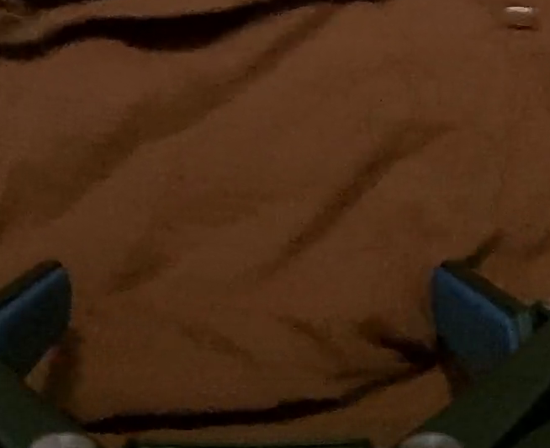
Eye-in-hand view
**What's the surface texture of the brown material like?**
It's soft-looking plain cloth with wrinkles and folds running across it.

**how much further back is the point seen at (x=319, y=107) compared to the surface at (x=397, y=383)
Answer in cm.**
6.4

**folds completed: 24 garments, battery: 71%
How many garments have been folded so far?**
24 garments have been folded so far.

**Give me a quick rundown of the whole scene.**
A wrinkled brown cloth fills most of the view in dim light. Two gripper fingers with blue pads come in from the lower left and lower right, with nothing held between them. There's a small shiny item near the top right corner.

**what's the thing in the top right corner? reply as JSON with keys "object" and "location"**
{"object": "small shiny pale item, exact identity unclear", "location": "top right corner"}

**Depth-wise, the surface at (x=502, y=4) or the surface at (x=162, y=356): which comes first?**
surface at (x=162, y=356)

